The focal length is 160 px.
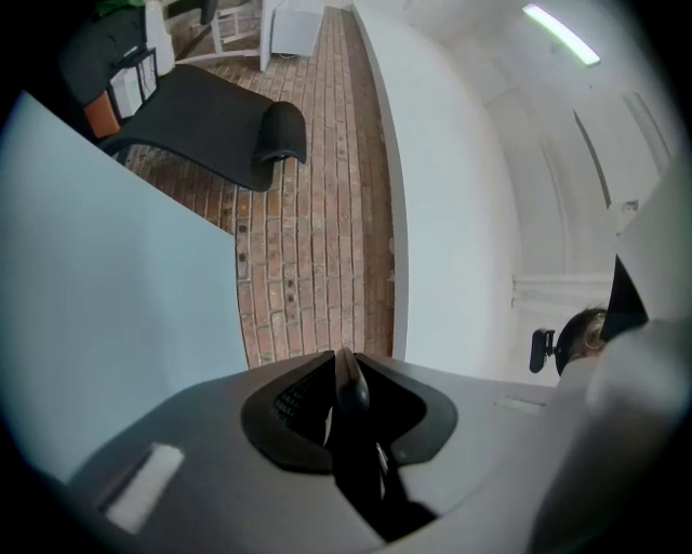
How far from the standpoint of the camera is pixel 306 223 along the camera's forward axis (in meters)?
0.633

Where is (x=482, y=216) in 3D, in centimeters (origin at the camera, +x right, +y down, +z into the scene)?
(87.1, -37.4, 82.9)

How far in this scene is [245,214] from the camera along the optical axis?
551mm

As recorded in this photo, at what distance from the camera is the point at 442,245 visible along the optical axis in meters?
0.698

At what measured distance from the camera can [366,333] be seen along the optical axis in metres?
0.751

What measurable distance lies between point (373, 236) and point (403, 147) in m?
0.446

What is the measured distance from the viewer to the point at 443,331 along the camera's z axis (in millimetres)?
727

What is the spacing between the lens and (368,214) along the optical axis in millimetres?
724

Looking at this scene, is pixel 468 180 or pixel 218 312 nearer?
pixel 218 312

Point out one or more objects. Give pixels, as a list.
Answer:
- calculator [348, 382]

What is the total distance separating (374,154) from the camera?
72.1 cm

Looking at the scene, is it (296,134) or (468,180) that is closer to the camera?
(296,134)

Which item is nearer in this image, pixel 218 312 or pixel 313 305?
pixel 218 312

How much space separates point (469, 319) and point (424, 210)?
674 millimetres

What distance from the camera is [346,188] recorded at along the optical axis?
0.683 m

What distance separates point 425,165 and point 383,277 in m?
0.592

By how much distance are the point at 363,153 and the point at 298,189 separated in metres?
0.393

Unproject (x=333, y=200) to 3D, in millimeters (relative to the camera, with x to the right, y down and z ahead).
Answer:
(-52, -323, 667)
